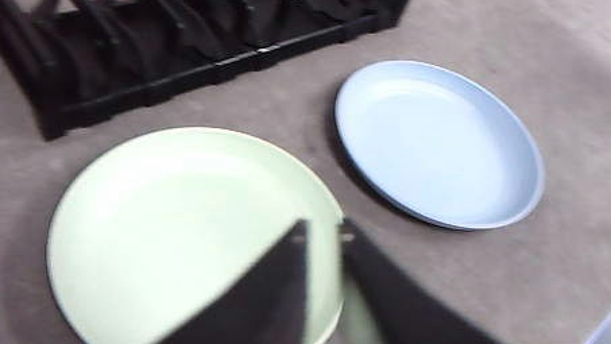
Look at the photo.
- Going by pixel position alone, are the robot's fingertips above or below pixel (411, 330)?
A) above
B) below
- A)
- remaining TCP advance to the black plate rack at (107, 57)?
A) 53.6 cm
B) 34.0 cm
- B)
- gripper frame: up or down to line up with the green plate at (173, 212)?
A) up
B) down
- B)
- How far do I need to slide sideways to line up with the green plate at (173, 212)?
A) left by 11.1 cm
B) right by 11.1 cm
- A)
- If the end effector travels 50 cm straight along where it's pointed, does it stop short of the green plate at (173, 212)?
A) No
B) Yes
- A)
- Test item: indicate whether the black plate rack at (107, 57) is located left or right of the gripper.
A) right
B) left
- B)
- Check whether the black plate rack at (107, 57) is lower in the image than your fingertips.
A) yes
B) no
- B)
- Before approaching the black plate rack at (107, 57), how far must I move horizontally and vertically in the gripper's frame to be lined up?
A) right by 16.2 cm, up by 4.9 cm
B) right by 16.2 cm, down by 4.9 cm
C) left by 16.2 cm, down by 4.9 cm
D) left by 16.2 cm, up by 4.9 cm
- C)
